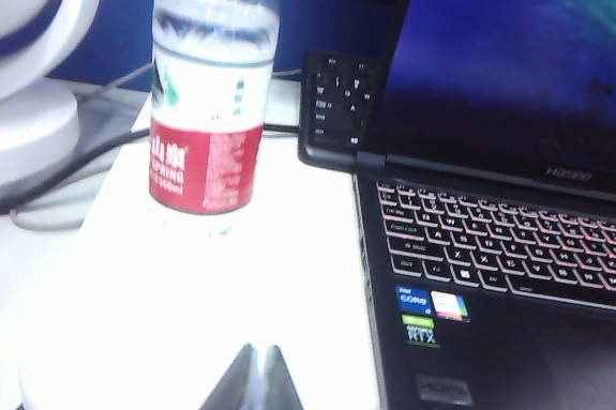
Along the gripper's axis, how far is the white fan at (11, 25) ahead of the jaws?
Estimated 288 mm.
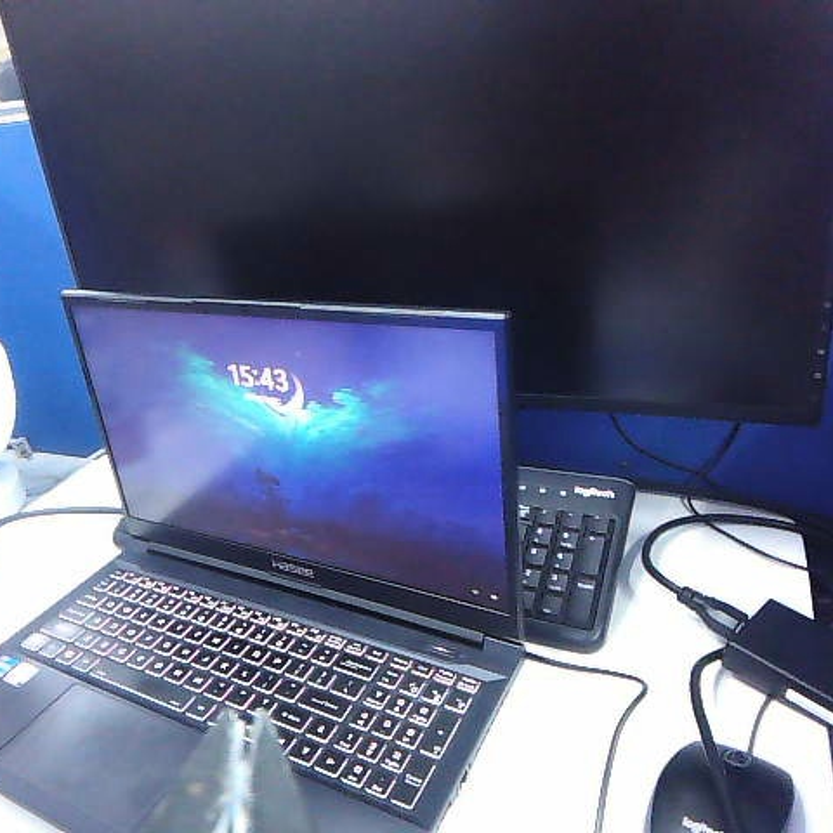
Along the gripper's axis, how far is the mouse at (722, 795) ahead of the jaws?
Estimated 176 mm.
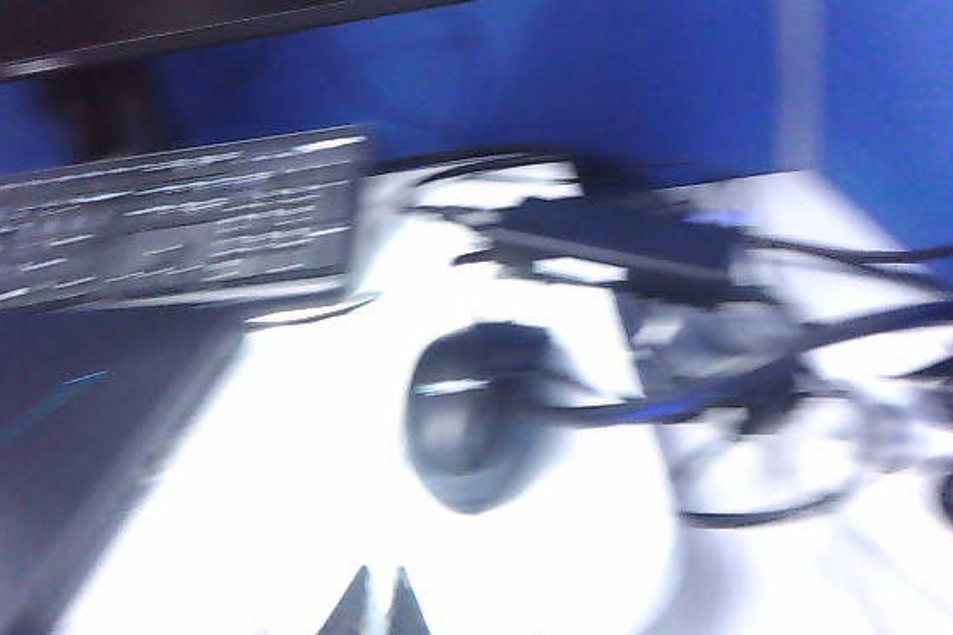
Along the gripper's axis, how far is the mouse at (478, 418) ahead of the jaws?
Estimated 138 mm.
